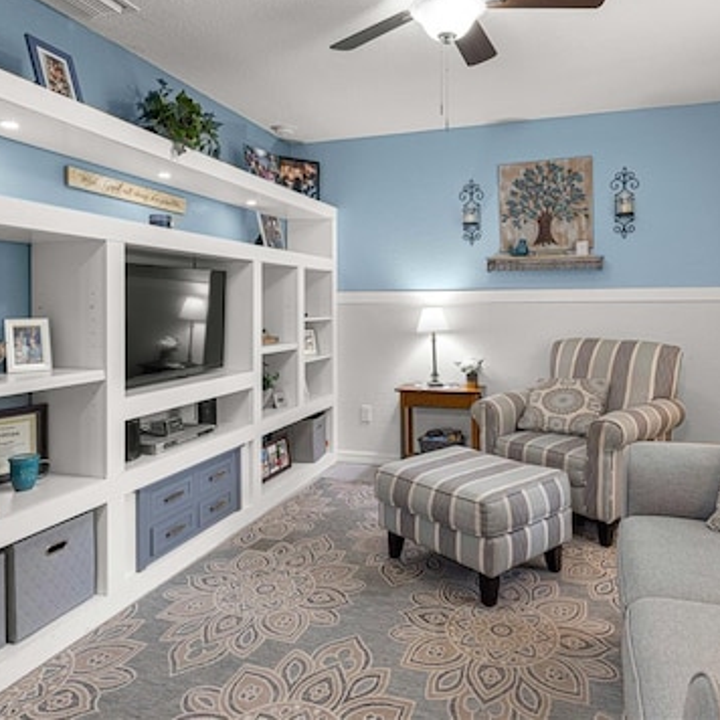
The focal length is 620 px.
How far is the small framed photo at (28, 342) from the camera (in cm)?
243.9
